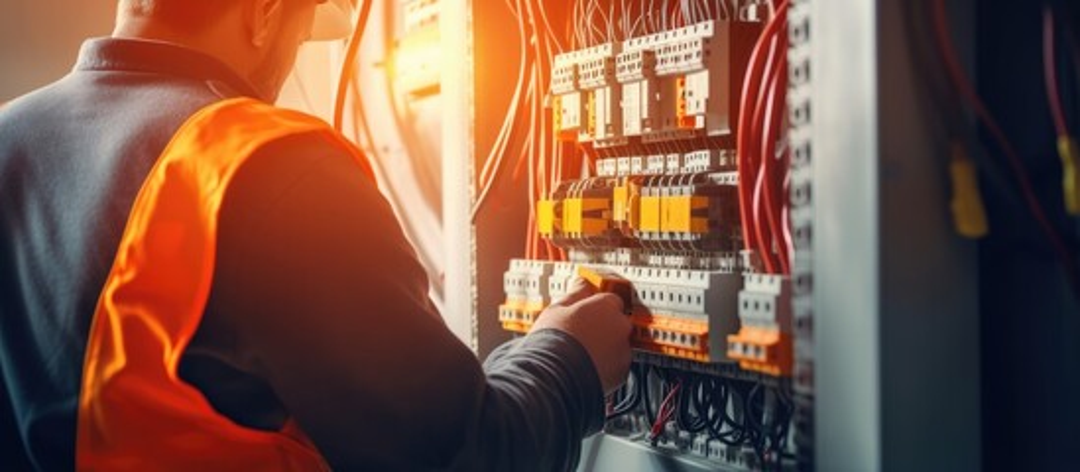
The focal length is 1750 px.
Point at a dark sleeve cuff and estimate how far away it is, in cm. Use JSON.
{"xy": [571, 370], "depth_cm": 183.3}
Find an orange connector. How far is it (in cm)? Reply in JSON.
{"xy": [762, 351], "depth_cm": 174.9}
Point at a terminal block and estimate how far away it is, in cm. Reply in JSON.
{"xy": [652, 303], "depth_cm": 195.1}
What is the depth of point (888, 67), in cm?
161.3
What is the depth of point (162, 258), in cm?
165.2
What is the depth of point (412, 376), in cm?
167.3
